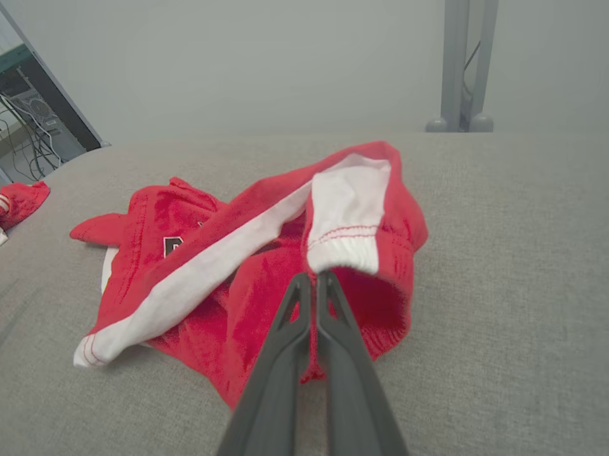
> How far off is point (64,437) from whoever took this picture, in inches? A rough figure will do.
Its depth is about 7 in.
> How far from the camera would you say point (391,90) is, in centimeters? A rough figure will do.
Approximately 59 cm.
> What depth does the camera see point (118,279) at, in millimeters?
That's 235 mm.
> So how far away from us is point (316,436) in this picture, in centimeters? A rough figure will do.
Depth: 15 cm.
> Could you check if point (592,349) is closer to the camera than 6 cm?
no
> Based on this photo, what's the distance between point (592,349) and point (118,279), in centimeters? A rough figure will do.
roughly 30 cm
